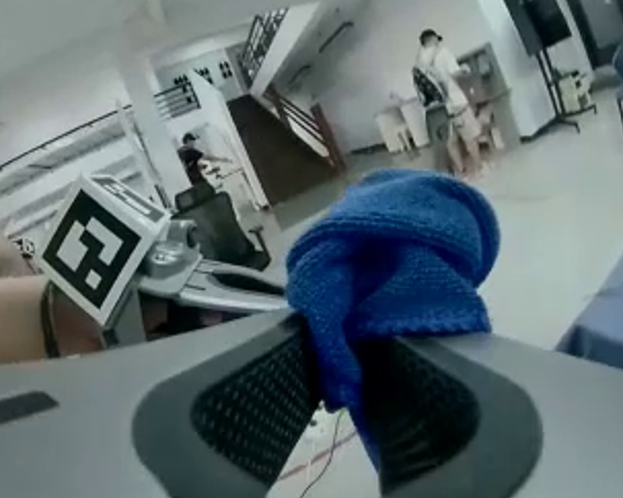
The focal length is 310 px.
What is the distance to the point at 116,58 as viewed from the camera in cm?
250.1

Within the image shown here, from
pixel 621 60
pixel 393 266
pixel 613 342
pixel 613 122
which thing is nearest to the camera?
pixel 393 266

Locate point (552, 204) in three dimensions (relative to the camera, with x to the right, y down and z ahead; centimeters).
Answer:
(171.8, -22.9, 185.9)

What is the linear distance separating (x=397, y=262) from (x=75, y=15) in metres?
3.43

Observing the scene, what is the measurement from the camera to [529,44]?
7.800ft

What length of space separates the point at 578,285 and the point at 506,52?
3045 millimetres

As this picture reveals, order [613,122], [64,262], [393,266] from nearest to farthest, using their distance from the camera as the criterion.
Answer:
[393,266], [64,262], [613,122]

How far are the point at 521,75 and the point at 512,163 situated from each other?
4.032 ft

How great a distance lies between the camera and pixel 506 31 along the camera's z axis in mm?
2669

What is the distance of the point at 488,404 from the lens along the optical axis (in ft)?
0.26

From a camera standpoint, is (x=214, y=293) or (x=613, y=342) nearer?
(x=214, y=293)

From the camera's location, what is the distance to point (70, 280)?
0.578ft

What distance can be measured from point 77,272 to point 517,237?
2202 millimetres

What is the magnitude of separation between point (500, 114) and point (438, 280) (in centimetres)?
399.9

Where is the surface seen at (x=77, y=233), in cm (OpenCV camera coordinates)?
(-14.5, -0.2, 17.5)

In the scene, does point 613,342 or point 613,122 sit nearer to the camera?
point 613,342

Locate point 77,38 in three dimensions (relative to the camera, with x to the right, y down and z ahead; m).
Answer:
(-2.411, -1.880, 2.251)

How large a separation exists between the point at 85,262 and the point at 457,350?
7.89 inches

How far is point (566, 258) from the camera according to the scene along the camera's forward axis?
1.40 metres

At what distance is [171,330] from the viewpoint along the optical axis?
207 millimetres

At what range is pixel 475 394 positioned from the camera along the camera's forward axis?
0.08 metres

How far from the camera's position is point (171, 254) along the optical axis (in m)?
0.22
